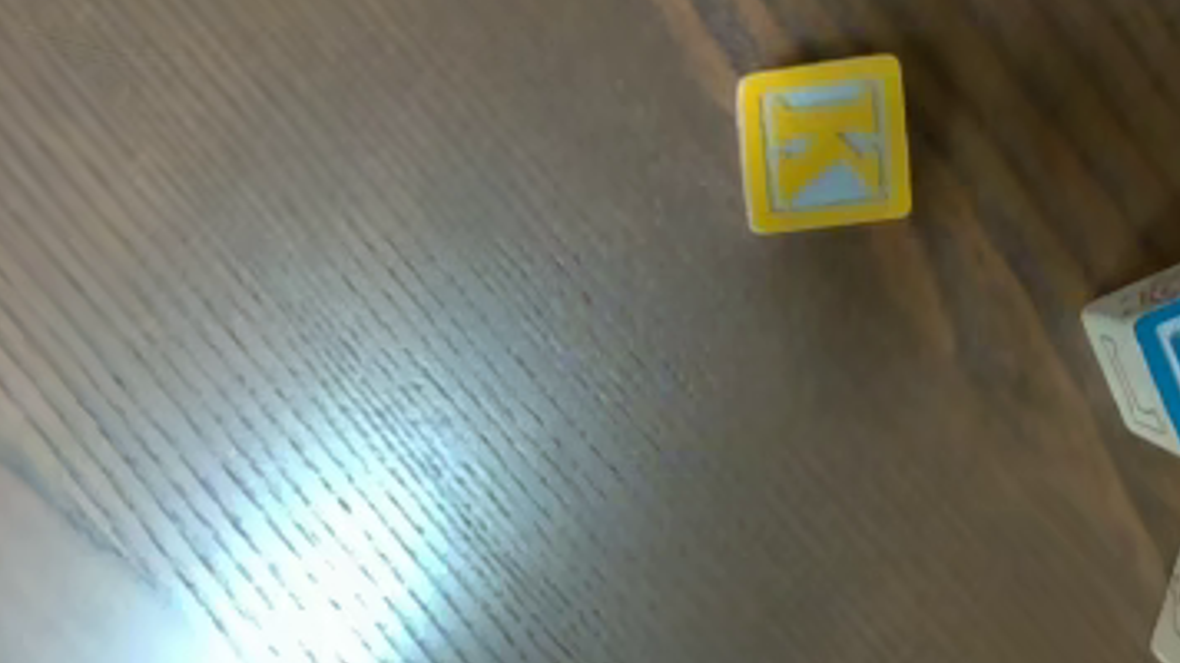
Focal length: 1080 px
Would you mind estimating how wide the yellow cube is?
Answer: about 3 cm
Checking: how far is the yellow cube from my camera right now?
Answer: about 20 cm
